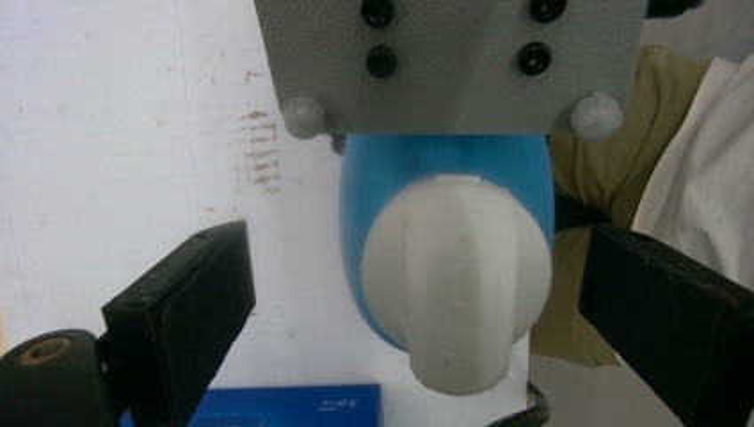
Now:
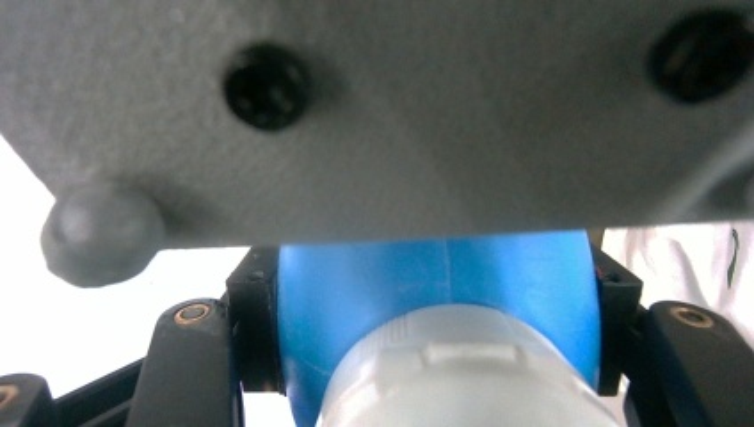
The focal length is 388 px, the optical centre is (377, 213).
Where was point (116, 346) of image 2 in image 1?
hidden
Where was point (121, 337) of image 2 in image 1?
hidden
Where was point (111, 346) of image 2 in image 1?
hidden
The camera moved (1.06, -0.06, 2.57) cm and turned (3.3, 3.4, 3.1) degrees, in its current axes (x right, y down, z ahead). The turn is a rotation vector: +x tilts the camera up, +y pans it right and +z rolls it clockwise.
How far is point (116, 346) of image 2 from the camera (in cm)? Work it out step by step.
Same point in image 1: hidden, so can't triangulate
Depth by eye ≈ 31.8 cm
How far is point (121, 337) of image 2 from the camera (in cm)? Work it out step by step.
Same point in image 1: hidden, so can't triangulate
Depth by eye ≈ 31.8 cm
